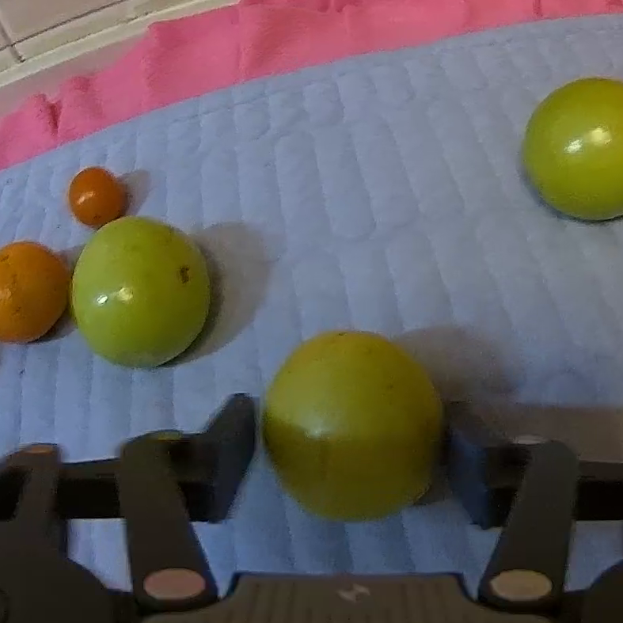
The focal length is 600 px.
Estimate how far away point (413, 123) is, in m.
0.236
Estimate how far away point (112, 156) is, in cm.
25.6
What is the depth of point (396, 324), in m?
0.186
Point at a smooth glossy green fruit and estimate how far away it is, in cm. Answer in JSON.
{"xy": [353, 426], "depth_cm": 11.9}
